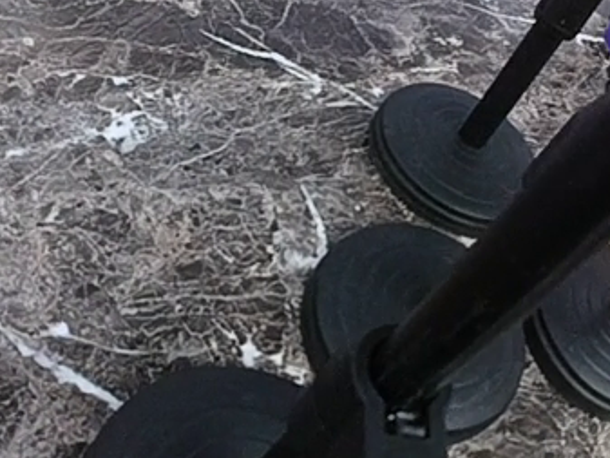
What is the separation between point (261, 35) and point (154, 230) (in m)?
0.16

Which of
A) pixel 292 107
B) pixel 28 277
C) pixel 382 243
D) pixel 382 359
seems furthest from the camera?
pixel 292 107

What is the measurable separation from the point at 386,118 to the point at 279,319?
13.7 centimetres

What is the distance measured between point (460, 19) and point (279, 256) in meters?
0.29

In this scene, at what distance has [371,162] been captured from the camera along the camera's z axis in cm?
34.0

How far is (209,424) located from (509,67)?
225mm

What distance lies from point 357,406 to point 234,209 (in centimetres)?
20.6

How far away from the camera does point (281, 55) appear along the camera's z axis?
0.37 metres

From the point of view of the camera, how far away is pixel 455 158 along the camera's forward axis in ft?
1.09

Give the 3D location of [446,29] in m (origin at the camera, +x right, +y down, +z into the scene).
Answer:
(0.105, -0.152, 0.447)

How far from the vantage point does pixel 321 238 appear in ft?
0.98

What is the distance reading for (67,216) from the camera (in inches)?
10.36

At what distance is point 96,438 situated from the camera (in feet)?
0.66

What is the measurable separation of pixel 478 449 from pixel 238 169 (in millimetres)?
176

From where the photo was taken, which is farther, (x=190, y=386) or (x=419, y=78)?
(x=419, y=78)

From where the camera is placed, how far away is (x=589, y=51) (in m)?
0.52

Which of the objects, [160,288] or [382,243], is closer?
[160,288]

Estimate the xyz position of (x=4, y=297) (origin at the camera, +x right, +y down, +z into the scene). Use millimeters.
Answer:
(-123, 28, 233)

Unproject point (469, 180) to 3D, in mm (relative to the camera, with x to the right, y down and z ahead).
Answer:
(89, -27, 327)

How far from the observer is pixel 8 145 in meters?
0.27

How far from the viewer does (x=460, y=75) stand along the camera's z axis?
16.46 inches

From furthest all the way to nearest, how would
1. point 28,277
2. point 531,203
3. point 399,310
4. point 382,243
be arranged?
1. point 382,243
2. point 399,310
3. point 28,277
4. point 531,203

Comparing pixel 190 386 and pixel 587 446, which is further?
pixel 587 446
